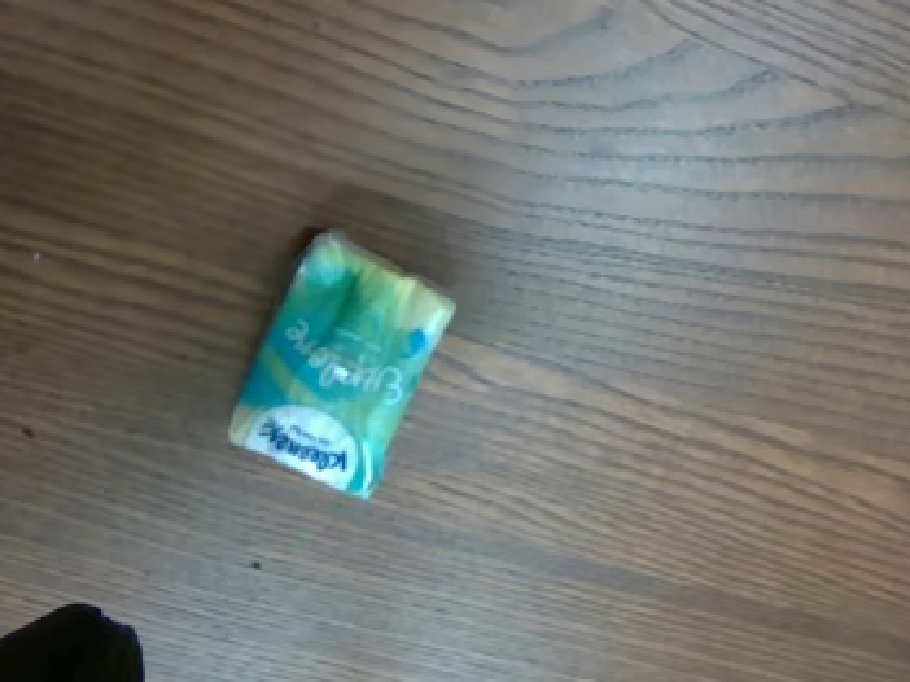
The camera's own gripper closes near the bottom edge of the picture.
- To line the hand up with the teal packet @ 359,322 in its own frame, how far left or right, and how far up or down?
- left 5.1cm, down 3.3cm
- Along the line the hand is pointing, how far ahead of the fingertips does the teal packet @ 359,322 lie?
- 17.0cm
